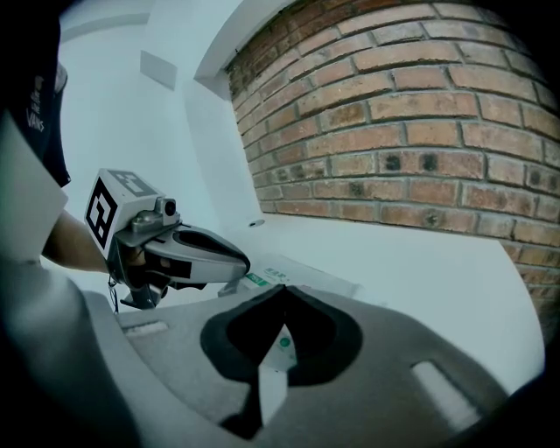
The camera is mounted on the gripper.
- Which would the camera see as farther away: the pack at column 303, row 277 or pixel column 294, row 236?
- pixel column 294, row 236
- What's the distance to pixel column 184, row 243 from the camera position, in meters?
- approximately 0.119 m
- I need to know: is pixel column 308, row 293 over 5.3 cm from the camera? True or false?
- true
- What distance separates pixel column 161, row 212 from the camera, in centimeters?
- approximately 12.6 cm
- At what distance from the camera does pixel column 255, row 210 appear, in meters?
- approximately 0.608 m
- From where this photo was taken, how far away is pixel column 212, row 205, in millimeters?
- approximately 490 mm
